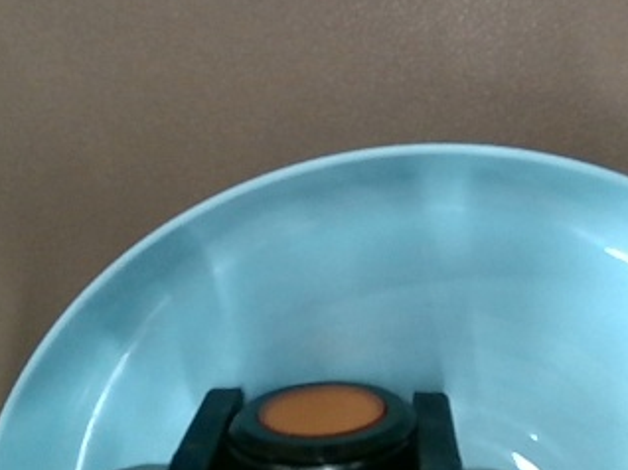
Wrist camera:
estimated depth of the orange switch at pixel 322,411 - 14.5 centimetres
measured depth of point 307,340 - 15.9 centimetres
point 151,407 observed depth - 16.4 centimetres
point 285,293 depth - 15.6 centimetres
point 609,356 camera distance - 15.2 centimetres
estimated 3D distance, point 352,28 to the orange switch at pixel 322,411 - 7.3 centimetres
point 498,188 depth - 14.3 centimetres
